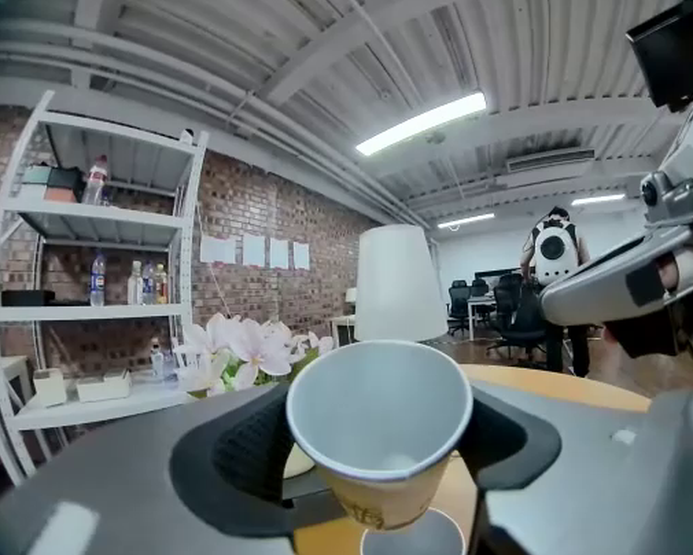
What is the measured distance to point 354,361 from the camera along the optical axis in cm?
11.4

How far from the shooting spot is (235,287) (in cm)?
165.1

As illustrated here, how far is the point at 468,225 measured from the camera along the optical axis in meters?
4.51

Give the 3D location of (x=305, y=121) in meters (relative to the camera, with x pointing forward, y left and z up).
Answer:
(2.021, 0.494, 1.742)

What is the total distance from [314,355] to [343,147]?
9.506 feet

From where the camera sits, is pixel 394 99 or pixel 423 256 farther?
pixel 394 99

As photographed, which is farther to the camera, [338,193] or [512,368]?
[338,193]

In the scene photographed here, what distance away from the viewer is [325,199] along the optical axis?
2.68 metres

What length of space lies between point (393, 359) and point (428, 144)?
2802mm

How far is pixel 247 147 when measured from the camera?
181.7 centimetres

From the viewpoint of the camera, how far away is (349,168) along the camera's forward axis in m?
2.35

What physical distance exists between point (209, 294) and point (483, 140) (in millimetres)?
3151

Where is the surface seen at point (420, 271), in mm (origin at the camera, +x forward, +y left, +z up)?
(284, -106, 9)

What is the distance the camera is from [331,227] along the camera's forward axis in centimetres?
270.7

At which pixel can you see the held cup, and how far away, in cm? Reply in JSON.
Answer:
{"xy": [380, 411], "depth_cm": 10.3}

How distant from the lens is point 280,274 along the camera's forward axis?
6.639 feet

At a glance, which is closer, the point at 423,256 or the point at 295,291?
the point at 423,256

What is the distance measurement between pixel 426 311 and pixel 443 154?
2.62 m
